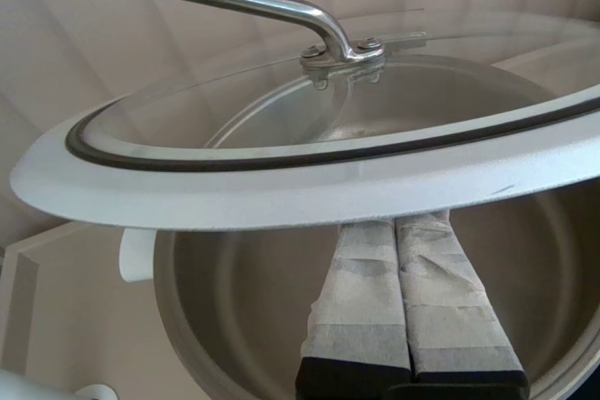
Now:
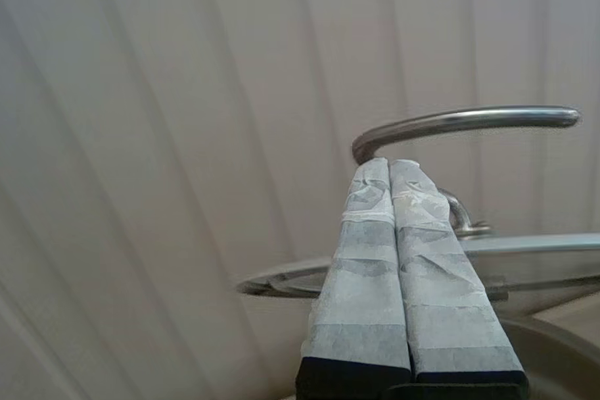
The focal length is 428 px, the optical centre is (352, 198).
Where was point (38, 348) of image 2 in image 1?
out of view
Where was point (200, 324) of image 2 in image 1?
[39, 91]
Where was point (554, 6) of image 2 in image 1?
out of view
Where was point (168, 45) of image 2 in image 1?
out of view
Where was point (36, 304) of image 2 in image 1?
out of view
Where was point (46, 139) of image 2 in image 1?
out of view
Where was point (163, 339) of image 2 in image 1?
out of view
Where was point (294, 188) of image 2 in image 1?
out of view
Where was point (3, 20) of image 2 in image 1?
out of view
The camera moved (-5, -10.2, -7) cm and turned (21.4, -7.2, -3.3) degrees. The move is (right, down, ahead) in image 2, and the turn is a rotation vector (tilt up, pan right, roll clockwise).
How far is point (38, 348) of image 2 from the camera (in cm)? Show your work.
In image 1: out of view, so can't triangulate
Estimated depth ~ 43.8 cm
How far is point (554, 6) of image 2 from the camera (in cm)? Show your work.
In image 1: out of view, so can't triangulate
Estimated depth ~ 40.7 cm
